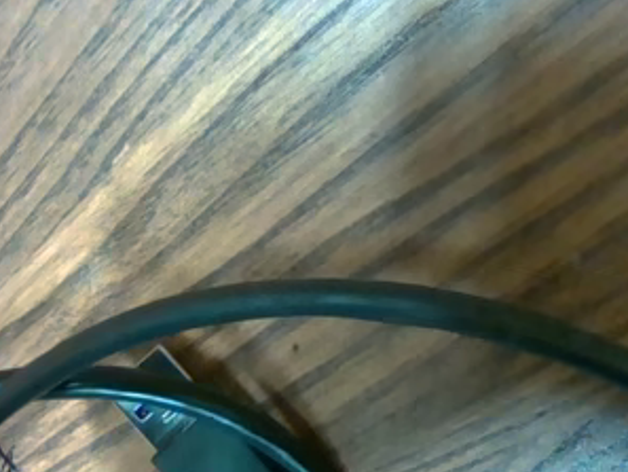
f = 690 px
Is the spot at [555, 464] farther from the camera than the spot at [15, 265], or is it the other way around? the spot at [15, 265]
Quick one: depth of the spot at [333, 70], in inches? 3.7 in
Tell me if the spot at [22, 13] is farther away than the spot at [571, 98]. (Y/N) Y
Now find how far the spot at [555, 464] is from the spot at [9, 384]. Measure in inches. 3.5 in
Depth to the spot at [451, 413], please. Measure in inches. 4.0 in
Depth reading at the spot at [9, 384], in inches? 4.6 in
